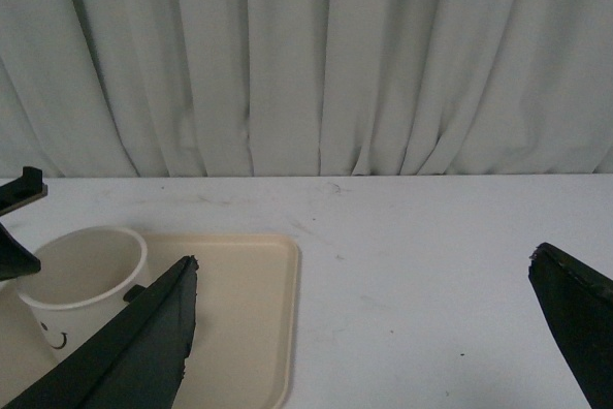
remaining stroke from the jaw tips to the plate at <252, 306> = 8 inches
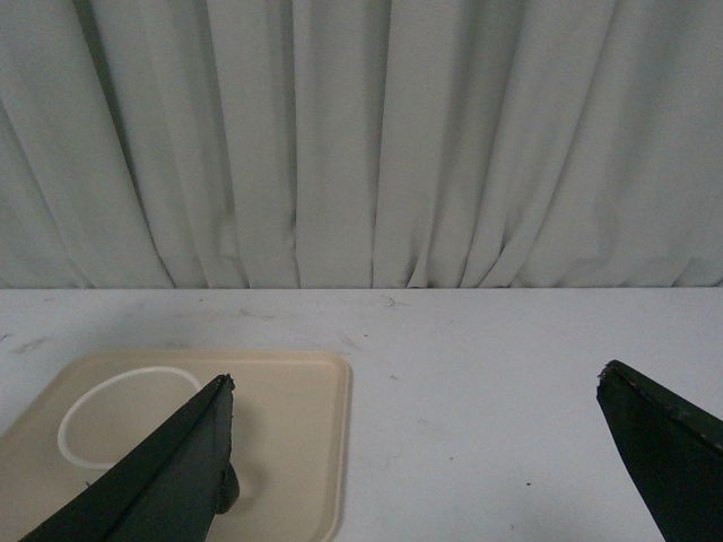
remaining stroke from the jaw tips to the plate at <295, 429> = 9 inches
